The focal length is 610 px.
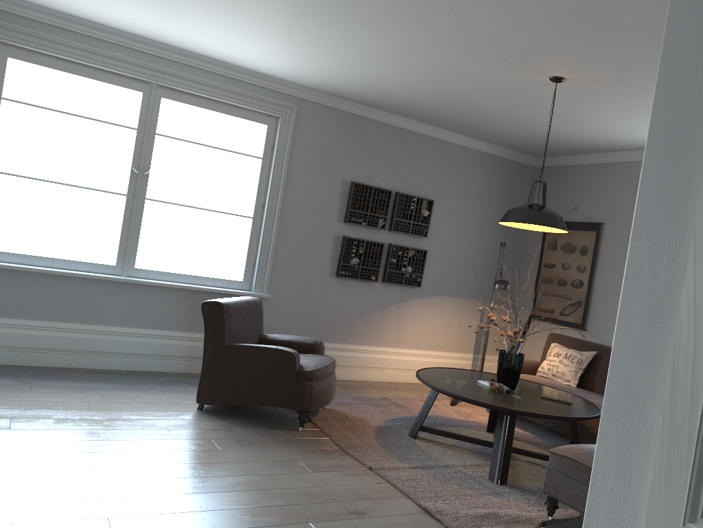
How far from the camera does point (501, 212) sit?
23.2 feet

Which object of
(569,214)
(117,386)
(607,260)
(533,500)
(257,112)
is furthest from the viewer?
(569,214)

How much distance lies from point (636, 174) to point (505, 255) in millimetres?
1692

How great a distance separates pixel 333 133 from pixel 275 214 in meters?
1.00

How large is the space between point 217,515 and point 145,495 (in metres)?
0.37

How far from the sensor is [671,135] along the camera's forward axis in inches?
53.0

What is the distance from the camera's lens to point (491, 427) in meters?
4.96

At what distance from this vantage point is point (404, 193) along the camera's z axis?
6302mm

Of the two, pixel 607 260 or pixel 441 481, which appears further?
pixel 607 260

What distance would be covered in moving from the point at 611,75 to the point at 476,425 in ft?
9.57

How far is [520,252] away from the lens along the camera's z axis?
727 centimetres

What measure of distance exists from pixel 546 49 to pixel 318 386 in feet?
8.80

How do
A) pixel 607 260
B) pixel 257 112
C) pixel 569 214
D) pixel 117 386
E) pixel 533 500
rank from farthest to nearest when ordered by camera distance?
pixel 569 214
pixel 607 260
pixel 257 112
pixel 117 386
pixel 533 500

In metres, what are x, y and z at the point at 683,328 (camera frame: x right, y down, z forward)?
(0.67, 0.14, 1.23)

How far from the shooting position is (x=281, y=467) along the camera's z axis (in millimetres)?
3482

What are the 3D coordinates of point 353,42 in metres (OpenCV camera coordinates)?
(0.01, -1.53, 4.29)

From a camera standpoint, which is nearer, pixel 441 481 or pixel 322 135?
pixel 441 481

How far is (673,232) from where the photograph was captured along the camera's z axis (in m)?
1.31

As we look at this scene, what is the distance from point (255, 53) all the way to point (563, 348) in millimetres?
3773

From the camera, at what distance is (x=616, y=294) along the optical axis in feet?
20.0

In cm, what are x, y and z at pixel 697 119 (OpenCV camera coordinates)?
(74, -30, 130)

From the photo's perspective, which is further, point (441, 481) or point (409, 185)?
point (409, 185)

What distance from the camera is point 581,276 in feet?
21.1
